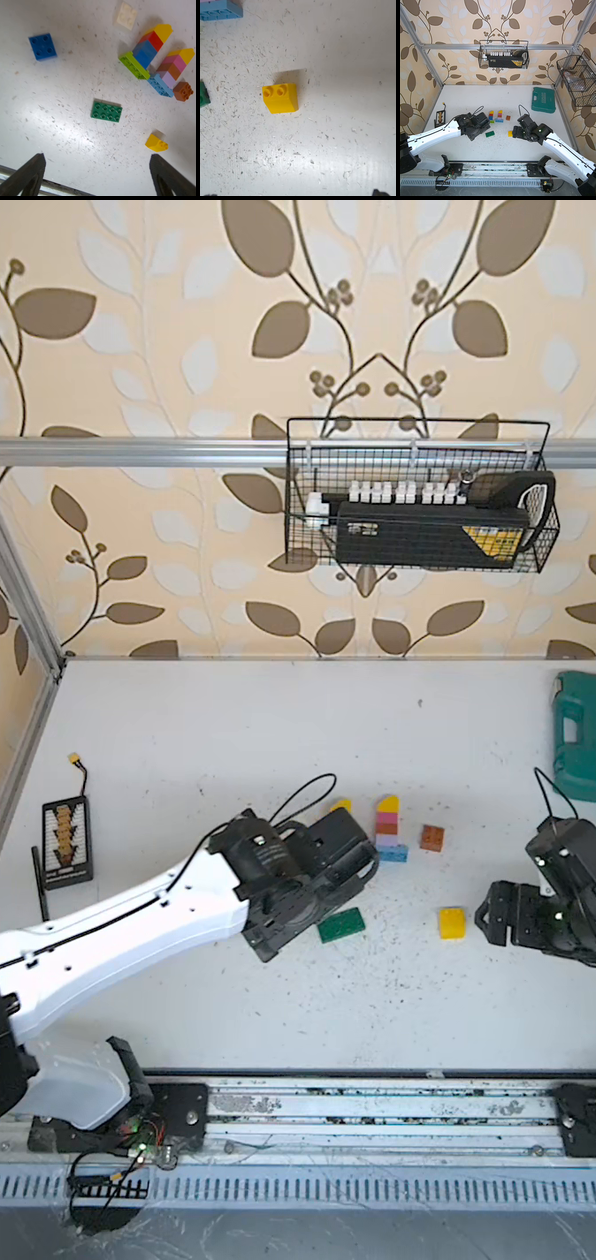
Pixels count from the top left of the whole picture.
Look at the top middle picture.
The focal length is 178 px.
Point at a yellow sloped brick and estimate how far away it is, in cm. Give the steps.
Location: (280, 98)
Endpoints: (279, 84), (282, 113)
Size in the image = √((282 − 279)² + (113 − 84)²) = 29 px
Real size ≈ 3.5 cm
Distance = focal length × real size ÷ size in the image = 178 × 3.5 ÷ 29 = 21.5 cm
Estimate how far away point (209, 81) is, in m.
0.261
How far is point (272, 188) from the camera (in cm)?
24.4
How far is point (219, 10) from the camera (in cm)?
21.4
